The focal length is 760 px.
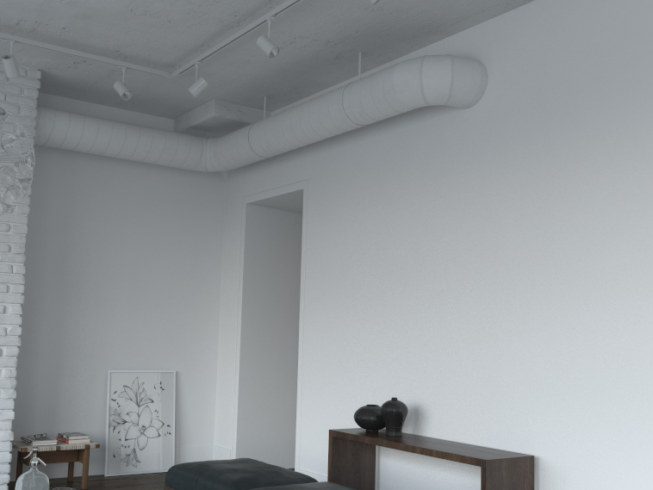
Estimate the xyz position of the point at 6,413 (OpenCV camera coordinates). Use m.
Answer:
(-2.34, 1.23, 5.51)

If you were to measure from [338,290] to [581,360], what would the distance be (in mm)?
2158

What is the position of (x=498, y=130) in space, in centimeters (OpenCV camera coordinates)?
(104, -69, 467)

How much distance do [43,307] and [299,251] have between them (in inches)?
95.1

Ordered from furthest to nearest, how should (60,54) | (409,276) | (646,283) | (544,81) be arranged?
(60,54), (409,276), (544,81), (646,283)

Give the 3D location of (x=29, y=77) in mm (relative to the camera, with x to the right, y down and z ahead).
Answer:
(-2290, -1290, 5821)

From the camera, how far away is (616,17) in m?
4.08

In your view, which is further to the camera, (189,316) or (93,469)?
(189,316)

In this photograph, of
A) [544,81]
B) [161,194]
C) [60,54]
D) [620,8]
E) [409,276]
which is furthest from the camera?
[161,194]

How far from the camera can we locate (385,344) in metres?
5.31

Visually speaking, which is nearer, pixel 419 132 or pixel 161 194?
pixel 419 132

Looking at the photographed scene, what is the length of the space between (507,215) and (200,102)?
10.4 ft

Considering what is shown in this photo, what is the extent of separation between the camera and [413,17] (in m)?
4.80

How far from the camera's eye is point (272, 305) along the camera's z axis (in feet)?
23.5

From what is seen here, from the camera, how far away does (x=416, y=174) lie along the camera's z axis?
5223 mm

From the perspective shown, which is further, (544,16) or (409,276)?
(409,276)

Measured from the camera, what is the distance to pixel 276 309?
23.6ft

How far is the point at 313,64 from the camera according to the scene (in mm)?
5644

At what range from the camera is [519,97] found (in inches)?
180

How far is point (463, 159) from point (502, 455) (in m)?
1.83

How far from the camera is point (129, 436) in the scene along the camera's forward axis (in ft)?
21.6

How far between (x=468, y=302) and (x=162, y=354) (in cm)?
327

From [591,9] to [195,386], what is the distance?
15.4ft
